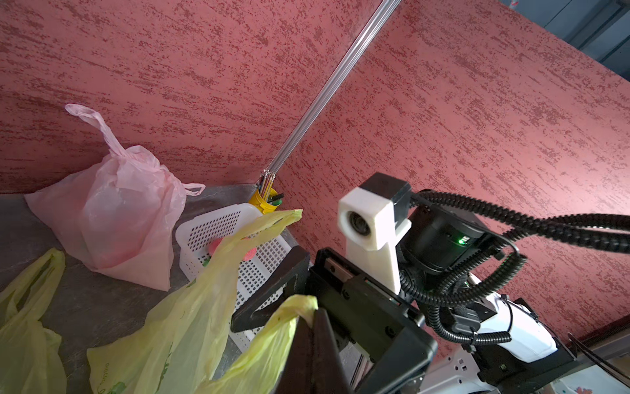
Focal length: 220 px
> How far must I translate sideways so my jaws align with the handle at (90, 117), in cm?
Something like 31.6 cm left.
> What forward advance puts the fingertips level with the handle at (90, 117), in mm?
About 266 mm, forward only.
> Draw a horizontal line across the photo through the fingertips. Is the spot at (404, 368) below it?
Yes.
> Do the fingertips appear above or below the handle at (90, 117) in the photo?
In the photo, the fingertips are below the handle at (90, 117).
